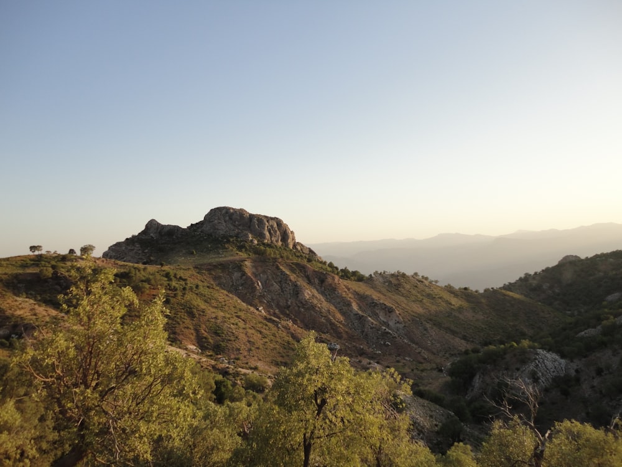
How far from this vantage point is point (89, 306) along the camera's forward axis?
14453 mm

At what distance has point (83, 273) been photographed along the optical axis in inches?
589

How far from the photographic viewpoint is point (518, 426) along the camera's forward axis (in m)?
23.2

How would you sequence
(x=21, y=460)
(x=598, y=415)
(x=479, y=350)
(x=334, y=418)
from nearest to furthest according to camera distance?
1. (x=334, y=418)
2. (x=21, y=460)
3. (x=598, y=415)
4. (x=479, y=350)

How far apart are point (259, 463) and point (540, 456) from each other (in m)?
15.6

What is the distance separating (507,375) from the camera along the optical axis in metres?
53.5

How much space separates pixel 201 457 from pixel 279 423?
10567mm

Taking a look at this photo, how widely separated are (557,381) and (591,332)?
15941 millimetres

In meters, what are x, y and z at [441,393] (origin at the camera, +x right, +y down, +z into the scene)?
(24.92, 30.36, 56.66)

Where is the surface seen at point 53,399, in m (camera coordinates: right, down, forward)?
(-11.97, 7.70, 13.83)

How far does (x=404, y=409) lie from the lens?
4059 centimetres

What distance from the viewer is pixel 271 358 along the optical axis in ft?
198

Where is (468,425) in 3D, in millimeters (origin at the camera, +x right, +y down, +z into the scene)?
(24030, 29244, 45375)

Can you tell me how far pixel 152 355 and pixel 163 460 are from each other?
11591 millimetres

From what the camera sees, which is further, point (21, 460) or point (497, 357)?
point (497, 357)

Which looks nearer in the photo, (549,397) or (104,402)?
(104,402)

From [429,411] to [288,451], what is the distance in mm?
36019

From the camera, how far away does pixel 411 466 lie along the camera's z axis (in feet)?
74.1

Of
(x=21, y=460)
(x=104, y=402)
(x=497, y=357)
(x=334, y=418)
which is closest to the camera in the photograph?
(x=104, y=402)

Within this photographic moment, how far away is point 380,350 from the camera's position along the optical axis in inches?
2931

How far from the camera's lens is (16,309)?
47.6 m

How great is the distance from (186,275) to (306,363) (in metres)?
69.4

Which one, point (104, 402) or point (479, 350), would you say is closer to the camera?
point (104, 402)
